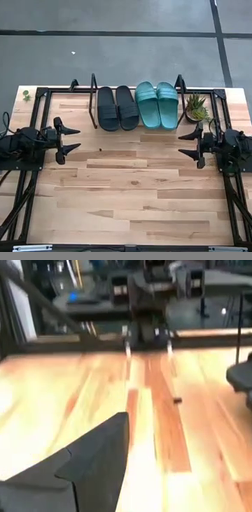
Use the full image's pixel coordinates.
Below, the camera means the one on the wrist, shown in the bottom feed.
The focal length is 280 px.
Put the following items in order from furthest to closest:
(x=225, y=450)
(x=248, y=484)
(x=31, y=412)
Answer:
(x=31, y=412), (x=225, y=450), (x=248, y=484)

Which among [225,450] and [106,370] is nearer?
[225,450]

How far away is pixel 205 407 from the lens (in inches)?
17.84

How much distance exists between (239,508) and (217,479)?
0.139 ft

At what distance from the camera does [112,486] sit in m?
0.087

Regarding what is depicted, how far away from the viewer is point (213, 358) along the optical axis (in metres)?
0.652

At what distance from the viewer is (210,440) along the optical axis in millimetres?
375

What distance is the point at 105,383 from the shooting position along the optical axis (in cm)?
57.2

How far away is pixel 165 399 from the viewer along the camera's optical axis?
1.609 ft

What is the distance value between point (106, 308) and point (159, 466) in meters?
0.764

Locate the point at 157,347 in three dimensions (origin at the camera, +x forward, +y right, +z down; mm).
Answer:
(722, 83, -99)

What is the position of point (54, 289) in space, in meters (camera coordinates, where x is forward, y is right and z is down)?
(3.422, -0.831, -1.143)

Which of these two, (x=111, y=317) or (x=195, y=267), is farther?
(x=111, y=317)

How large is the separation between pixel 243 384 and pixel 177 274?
0.265m

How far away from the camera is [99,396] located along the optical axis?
20.59 inches

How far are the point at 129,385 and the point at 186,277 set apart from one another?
0.234m

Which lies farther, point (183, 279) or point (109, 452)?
point (183, 279)

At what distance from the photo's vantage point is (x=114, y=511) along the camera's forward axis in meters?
0.090

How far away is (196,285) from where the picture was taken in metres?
0.530

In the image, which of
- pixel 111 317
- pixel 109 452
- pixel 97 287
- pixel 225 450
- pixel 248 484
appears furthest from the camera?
pixel 97 287

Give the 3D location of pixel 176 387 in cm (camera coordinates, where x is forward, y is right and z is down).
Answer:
(52.9, 9.7, 0.2)

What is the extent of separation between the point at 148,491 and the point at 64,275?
3426 mm

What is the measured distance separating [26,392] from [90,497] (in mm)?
525
